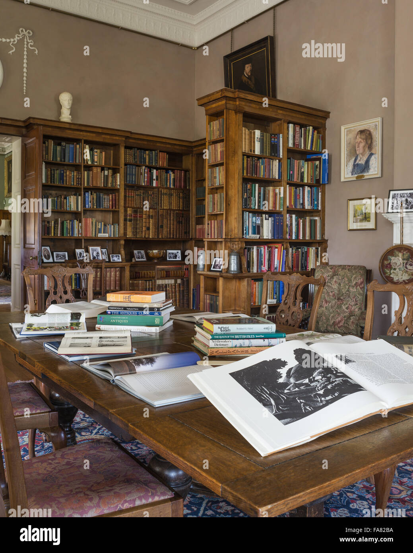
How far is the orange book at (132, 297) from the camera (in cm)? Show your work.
Endpoints: (106, 297), (165, 297)
True size ≈ 26.4 cm
Size in the image = 165 - 106 = 59 px
Focal length ≈ 460 px
Distance = focal length · true size / size in the image = 460 · 26.4 / 59 = 205.8 cm
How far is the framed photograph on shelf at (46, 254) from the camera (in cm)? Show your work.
Endpoints: (44, 246), (48, 262)
True size ≈ 20.1 cm
Size in the image = √((48 - 44)² + (262 - 246)²) = 16 px
Distance = focal length · true size / size in the image = 460 · 20.1 / 16 = 577.9 cm
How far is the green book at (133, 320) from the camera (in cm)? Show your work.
Endpoints: (96, 320), (169, 319)
True size ≈ 31.0 cm
Size in the image = √((169 - 96)² + (320 - 319)²) = 73 px
Distance = focal length · true size / size in the image = 460 · 31.0 / 73 = 195.3 cm
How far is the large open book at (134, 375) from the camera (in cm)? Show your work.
Endpoints: (83, 368), (198, 355)
True size ≈ 30.4 cm
Size in the image = √((198 - 83)² + (368 - 355)²) = 116 px
Distance = focal length · true size / size in the image = 460 · 30.4 / 116 = 120.6 cm
